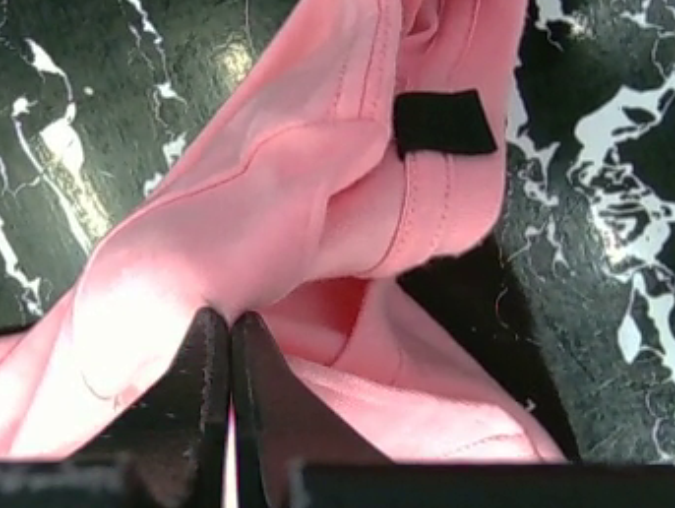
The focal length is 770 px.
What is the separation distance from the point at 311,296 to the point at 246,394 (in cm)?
9.8

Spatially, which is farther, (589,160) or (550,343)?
(550,343)

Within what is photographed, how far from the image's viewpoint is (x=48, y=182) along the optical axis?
0.27 m

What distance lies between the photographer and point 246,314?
0.464ft

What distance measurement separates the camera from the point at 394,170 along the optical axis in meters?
0.17

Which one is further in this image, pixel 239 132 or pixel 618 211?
pixel 618 211

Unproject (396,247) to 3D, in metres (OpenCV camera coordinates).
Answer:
(0.013, -0.002, 0.174)

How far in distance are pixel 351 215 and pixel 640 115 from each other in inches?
3.73

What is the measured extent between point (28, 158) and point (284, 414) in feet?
0.68

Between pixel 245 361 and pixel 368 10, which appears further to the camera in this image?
pixel 368 10

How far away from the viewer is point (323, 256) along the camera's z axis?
166 mm

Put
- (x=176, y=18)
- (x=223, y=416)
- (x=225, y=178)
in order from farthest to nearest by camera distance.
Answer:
(x=176, y=18) → (x=225, y=178) → (x=223, y=416)

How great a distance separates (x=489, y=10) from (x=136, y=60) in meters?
0.11

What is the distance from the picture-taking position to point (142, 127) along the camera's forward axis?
24.7cm

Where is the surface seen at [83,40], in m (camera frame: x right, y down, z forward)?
(-0.082, -0.069, 0.238)

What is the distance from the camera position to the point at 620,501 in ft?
0.11

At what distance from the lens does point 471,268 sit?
245mm

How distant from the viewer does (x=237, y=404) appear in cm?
9.9

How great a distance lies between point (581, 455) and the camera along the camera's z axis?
266 millimetres

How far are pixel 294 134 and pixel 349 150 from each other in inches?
0.47

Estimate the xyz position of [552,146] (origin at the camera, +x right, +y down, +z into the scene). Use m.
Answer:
(0.059, -0.030, 0.223)

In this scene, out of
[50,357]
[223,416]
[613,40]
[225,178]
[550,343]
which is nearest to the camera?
[223,416]

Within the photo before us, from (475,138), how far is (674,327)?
0.10 metres
